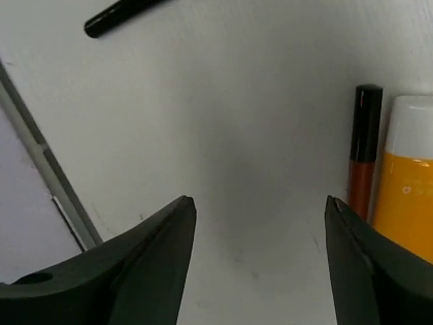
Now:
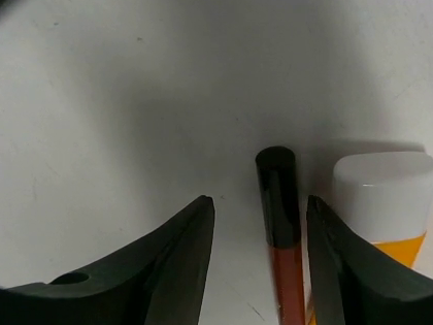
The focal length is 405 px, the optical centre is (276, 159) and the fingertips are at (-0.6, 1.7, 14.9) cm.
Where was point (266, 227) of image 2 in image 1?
[352, 144]
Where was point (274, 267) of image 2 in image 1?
[352, 182]
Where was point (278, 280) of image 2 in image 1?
[353, 192]
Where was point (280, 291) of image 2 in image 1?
[353, 201]
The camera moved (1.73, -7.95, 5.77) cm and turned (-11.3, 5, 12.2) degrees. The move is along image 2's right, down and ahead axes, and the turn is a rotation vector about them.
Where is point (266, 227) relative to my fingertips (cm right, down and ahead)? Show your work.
In image 1: (352, 144)
Lens distortion: small
With the camera's turn undone = (352, 144) rotated by (11.3, -5, -12.2) degrees = (304, 51)
Disparity in y = 51 - 227 = -176 px
Pixels from centre = 51 - 159 = -108 px
Depth = (focal length · move down - pixels from centre · move ahead) / disparity = (405 · (-7.95) - (-108) · 5.77) / (-176) = (-3219.75 - (-623.16)) / (-176) = -2596.59 / (-176) = 14.8 cm
Right of the camera = (x - centre x) · depth / focal length = (266 - 276) · 14.8 / 405 = -0.4 cm
Down from the camera = (y - centre y) · depth / focal length = (227 - 159) · 14.8 / 405 = 2.5 cm
From the fingertips = (right, down, depth) - fingertips = (-0.4, 2.5, 14.8) - (-0.6, 1.7, 14.9) = (0.2, 0.8, -0.1) cm
Would the fingertips close on that exact spot? yes
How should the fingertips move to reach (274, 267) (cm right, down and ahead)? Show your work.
In image 1: (352, 182)
Lens distortion: small
With the camera's turn undone = (352, 182) rotated by (11.3, -5, -12.2) degrees = (311, 90)
Disparity in y = 90 - 267 = -177 px
Pixels from centre = 90 - 159 = -69 px
Depth = (focal length · move down - pixels from centre · move ahead) / disparity = (405 · (-7.95) - (-69) · 5.77) / (-177) = (-3219.75 - (-398.13)) / (-177) = -2821.62 / (-177) = 15.9 cm
Right of the camera = (x - centre x) · depth / focal length = (274 - 276) · 15.9 / 405 = -0.1 cm
Down from the camera = (y - centre y) · depth / focal length = (267 - 159) · 15.9 / 405 = 4.2 cm
From the fingertips = (right, down, depth) - fingertips = (-0.1, 4.2, 15.9) - (-0.6, 1.7, 14.9) = (0.5, 2.5, 1.0) cm
Would the fingertips close on that exact spot? no
